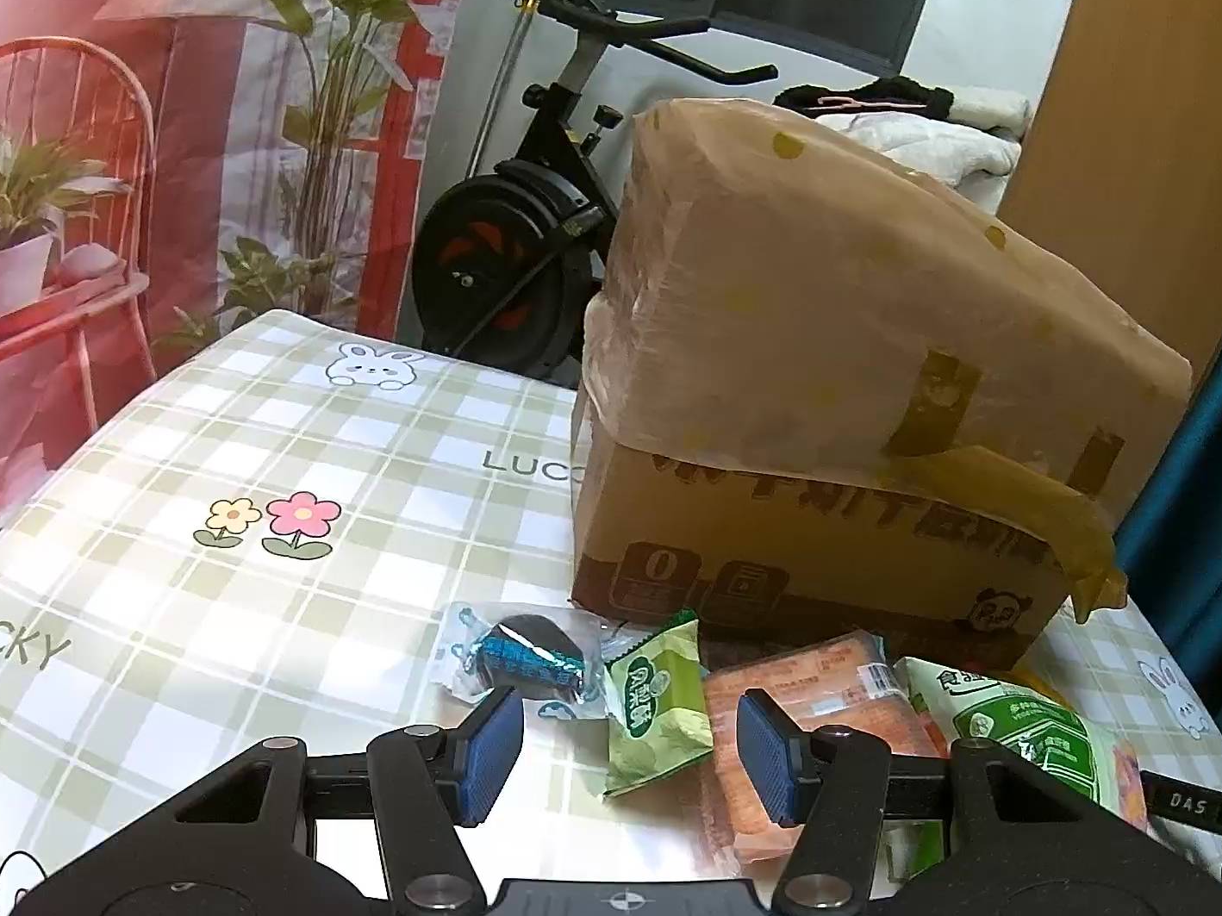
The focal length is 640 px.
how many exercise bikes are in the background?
just one
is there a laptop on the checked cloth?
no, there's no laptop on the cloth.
Which is at a greater distance from the camera, the exercise bike at (x=514, y=252) or the orange packet at (x=815, y=682)?
exercise bike
Before the grasp: does the small green packet at (x=656, y=717) fit within a 1.9 cm grip aperture?
No.
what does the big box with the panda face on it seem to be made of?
it looks like it's made of brown cardboard.
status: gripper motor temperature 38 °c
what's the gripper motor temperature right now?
38 °c
